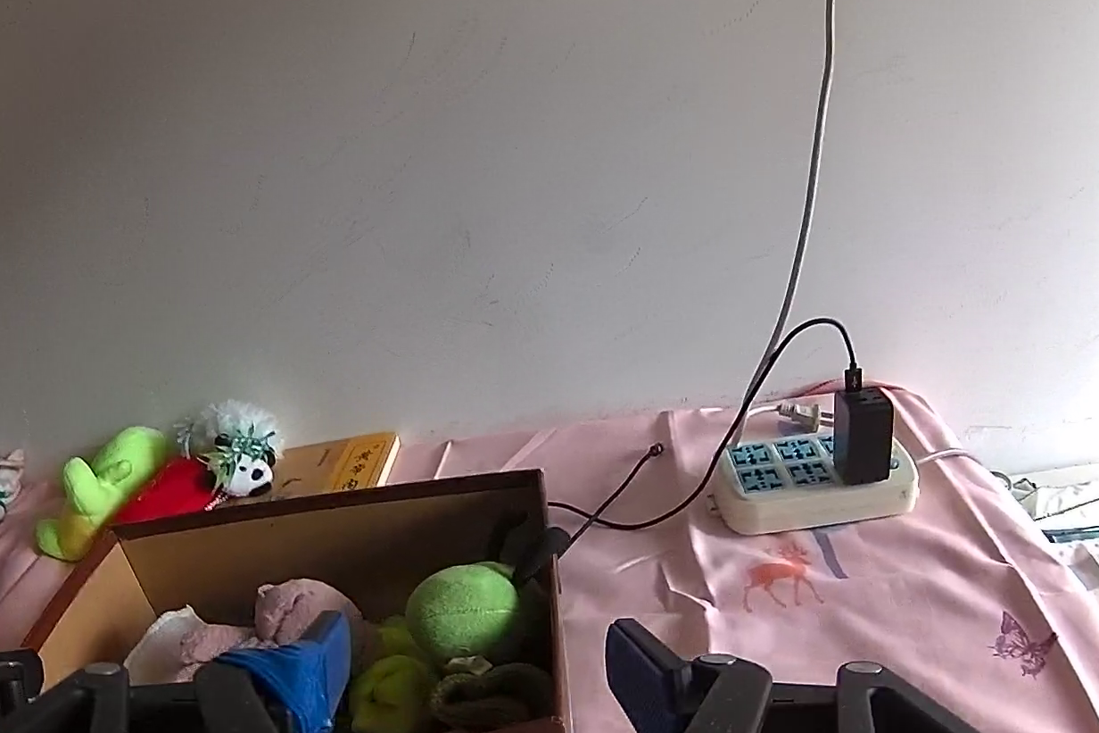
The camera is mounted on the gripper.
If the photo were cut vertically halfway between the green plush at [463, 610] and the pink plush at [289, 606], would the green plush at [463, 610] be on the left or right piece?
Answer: right
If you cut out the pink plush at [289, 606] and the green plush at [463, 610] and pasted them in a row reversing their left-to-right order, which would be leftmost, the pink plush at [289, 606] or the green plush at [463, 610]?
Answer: the green plush
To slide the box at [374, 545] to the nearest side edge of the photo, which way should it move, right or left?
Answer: left
